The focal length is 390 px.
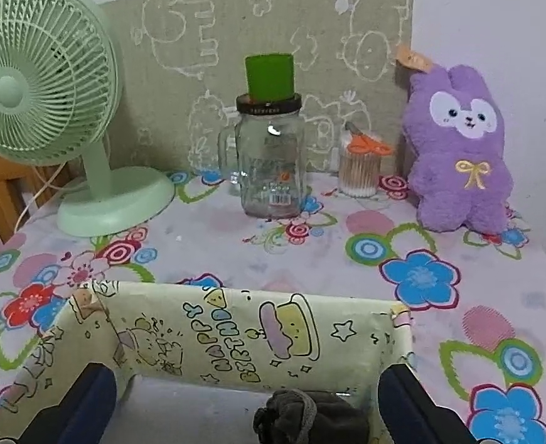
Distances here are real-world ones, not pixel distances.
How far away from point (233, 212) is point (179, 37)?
264 millimetres

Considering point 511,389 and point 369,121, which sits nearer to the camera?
point 511,389

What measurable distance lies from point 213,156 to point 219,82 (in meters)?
0.12

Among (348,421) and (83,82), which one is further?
(83,82)

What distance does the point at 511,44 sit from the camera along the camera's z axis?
1.413 ft

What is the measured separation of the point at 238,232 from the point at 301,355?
0.798ft

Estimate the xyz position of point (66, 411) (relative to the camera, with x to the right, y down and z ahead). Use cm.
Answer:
(-5.2, 4.7, 7.9)

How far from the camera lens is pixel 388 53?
0.47 m

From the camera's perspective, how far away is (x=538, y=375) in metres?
0.25

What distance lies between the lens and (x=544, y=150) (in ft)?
1.63

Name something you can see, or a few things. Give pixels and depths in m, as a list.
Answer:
- box (249, 331): 0.214 m

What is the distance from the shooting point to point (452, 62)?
1.522 feet

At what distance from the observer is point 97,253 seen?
0.42 m

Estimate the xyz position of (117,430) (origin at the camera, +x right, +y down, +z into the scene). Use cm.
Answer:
(-10.7, 14.2, 22.2)

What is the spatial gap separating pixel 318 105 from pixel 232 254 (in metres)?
0.26

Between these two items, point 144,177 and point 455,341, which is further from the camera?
point 144,177

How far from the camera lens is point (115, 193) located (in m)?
0.50

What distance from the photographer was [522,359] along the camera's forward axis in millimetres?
264
